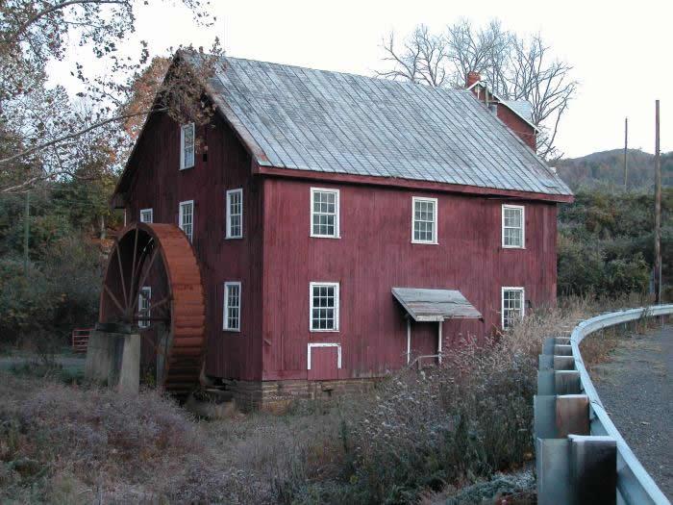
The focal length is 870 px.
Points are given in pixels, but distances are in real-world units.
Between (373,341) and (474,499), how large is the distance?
1456 cm

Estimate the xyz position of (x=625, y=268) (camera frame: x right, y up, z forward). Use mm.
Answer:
(10334, -585, 31281)

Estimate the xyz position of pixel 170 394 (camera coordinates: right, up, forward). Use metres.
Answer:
(-3.84, -3.29, 20.25)

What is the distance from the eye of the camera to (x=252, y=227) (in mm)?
19938

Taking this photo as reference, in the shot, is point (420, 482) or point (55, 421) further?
point (55, 421)

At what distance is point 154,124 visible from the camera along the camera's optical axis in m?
24.6

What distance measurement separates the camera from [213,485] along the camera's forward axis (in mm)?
11586

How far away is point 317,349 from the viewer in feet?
65.5

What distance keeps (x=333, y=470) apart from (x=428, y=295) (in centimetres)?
1166

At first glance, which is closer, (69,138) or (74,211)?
(69,138)

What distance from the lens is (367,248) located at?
2095 centimetres

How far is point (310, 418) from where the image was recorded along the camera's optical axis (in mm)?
17109

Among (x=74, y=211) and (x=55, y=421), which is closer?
(x=55, y=421)

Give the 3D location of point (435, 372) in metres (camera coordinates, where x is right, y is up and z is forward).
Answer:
(1.24, -1.52, 11.05)

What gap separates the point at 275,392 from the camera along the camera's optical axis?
19.3m

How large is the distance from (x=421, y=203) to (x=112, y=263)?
8547 millimetres

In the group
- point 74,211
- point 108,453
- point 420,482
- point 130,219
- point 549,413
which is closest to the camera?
point 549,413

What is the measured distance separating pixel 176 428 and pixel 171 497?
3445 mm

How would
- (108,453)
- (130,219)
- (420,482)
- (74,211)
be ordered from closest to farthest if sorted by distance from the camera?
(420,482)
(108,453)
(130,219)
(74,211)

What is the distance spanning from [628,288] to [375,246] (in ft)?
45.7

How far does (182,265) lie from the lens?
2042 cm

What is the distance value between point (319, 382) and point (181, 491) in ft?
27.2

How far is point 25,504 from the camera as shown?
444 inches
